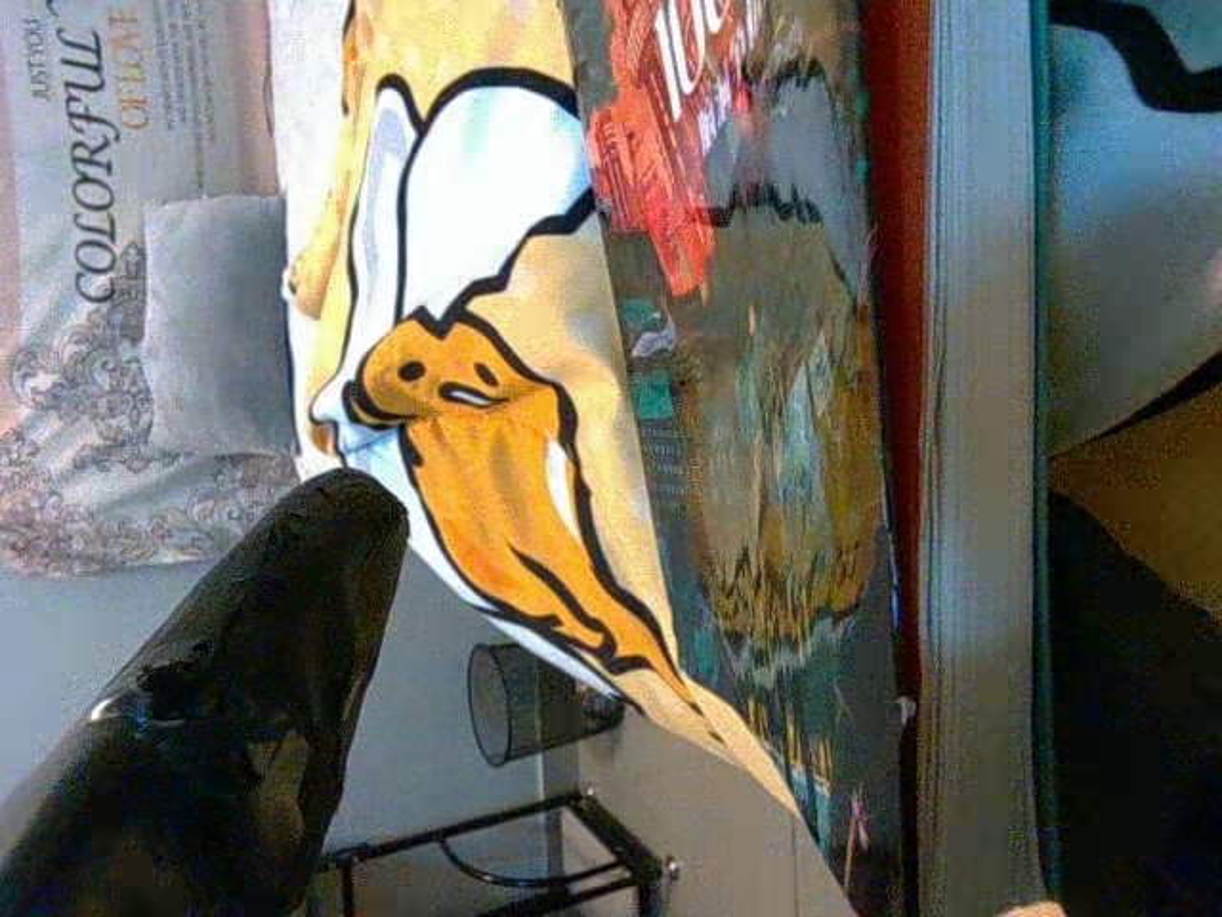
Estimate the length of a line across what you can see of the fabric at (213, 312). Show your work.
Actual span ≈ 29.2 cm
Endpoints: (209, 200), (220, 453)
Apparent span = √((220 − 209)² + (453 − 200)²) = 253 px
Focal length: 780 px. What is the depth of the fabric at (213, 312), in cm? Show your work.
Depth = focal length × actual span ÷ apparent span = 780 × 29.2 ÷ 253 = 90.0 cm
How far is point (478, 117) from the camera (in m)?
0.238
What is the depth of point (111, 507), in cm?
98.9
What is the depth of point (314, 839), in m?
0.071
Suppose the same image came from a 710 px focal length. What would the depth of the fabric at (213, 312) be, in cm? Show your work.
Depth = focal length × actual span ÷ apparent span = 710 × 29.2 ÷ 253 = 81.9 cm
